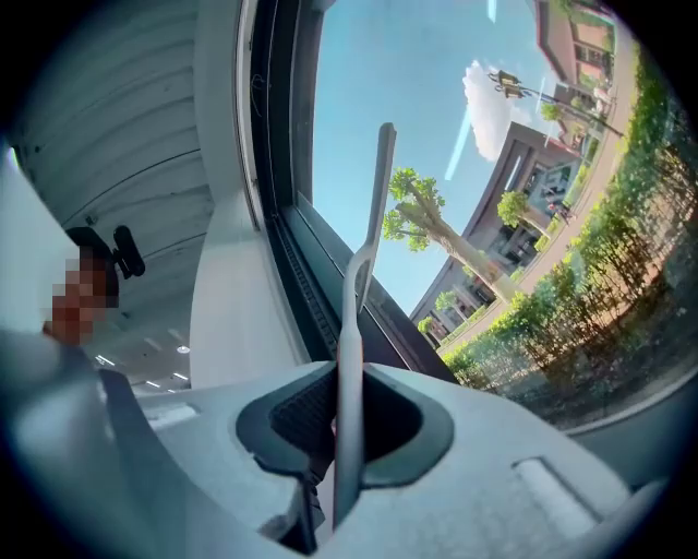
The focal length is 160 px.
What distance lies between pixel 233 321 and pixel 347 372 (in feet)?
1.018

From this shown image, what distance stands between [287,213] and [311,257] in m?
0.227

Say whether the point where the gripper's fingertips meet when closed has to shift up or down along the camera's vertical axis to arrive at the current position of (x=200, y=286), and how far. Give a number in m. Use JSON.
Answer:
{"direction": "up", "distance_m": 0.040}

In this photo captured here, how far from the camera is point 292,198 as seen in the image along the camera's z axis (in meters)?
0.501

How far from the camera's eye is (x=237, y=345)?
25.9cm

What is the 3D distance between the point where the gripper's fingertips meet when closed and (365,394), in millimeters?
29

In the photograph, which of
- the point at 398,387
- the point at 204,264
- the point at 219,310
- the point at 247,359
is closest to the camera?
the point at 398,387

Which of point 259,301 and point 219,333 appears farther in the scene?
point 259,301

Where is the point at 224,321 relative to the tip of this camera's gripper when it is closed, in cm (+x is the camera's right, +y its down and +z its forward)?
(-25.7, 3.0, 17.9)

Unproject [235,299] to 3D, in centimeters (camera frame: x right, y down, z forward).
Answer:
(-26.2, 4.1, 32.3)

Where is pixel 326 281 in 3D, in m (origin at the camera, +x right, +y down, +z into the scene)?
(-0.045, 0.000, 0.292)

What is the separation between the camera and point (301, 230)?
39.6 cm

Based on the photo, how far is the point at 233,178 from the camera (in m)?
0.824

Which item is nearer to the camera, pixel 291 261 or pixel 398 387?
pixel 398 387

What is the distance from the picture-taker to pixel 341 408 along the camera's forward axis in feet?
0.262

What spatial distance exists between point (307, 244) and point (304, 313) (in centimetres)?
16.3

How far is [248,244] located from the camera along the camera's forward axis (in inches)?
17.86

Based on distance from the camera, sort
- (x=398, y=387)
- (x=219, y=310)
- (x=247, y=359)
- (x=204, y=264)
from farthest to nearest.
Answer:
(x=204, y=264) > (x=219, y=310) > (x=247, y=359) > (x=398, y=387)

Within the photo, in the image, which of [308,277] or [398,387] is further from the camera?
[308,277]

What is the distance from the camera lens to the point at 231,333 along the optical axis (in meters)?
0.272

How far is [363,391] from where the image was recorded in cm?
9.0

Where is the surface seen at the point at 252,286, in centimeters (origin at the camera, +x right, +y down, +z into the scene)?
(-23.4, 1.3, 35.3)

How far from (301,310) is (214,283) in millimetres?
263

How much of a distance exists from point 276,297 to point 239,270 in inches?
5.85

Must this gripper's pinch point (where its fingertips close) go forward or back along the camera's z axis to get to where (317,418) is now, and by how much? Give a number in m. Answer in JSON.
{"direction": "back", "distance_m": 0.030}

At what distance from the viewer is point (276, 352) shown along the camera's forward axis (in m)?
0.265

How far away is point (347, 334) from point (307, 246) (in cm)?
29.3
